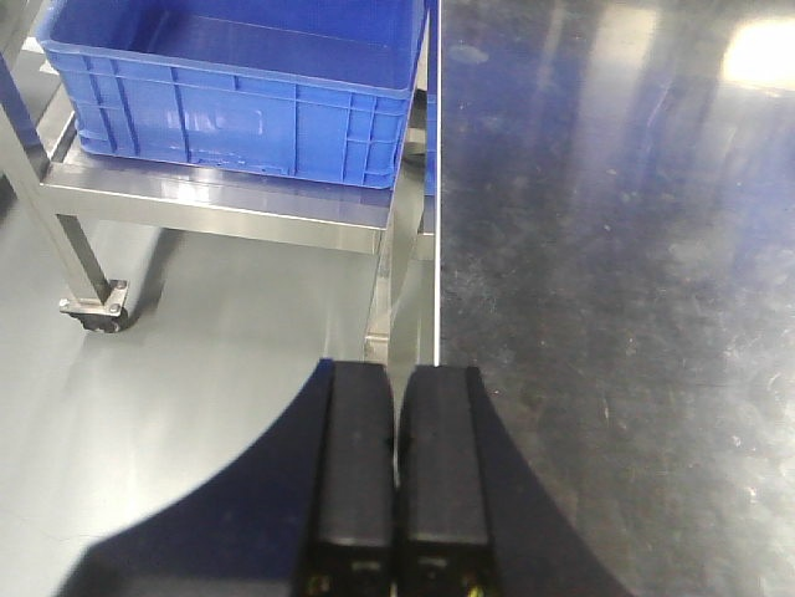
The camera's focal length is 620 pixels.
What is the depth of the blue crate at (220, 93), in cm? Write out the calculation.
Physical size ≈ 39.8 cm
Opposite edges: (68, 93), (411, 93)
Apparent size = 411 − 68 = 343 px
Depth = focal length × physical size ÷ apparent size = 620 × 39.8 ÷ 343 = 71.9 cm
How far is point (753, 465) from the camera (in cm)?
23.3
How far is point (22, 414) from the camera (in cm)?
102.7
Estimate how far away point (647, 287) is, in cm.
27.7
